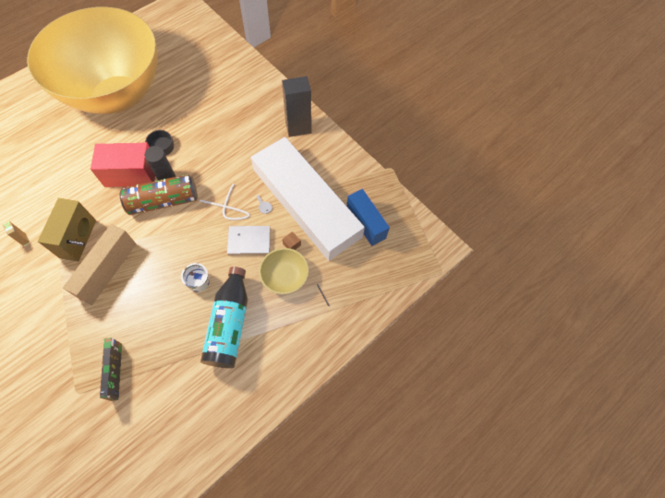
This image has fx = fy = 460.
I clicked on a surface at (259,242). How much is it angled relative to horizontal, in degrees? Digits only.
0
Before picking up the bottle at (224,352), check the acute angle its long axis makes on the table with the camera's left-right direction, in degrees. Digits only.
83
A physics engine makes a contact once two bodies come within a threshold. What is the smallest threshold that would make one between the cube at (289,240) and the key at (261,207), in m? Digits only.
0.07
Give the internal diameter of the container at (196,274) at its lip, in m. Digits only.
0.04
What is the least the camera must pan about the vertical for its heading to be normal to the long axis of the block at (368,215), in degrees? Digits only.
60
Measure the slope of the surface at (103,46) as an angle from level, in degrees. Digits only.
55
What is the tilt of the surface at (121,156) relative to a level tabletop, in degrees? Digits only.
0
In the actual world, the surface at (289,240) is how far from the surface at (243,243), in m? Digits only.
0.09
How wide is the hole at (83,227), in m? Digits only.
0.04
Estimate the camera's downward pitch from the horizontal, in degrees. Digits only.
66
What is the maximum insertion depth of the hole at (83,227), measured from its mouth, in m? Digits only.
0.01
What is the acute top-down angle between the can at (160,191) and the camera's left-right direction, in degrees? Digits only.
15
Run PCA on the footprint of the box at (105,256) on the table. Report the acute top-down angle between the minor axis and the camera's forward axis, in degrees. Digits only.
65
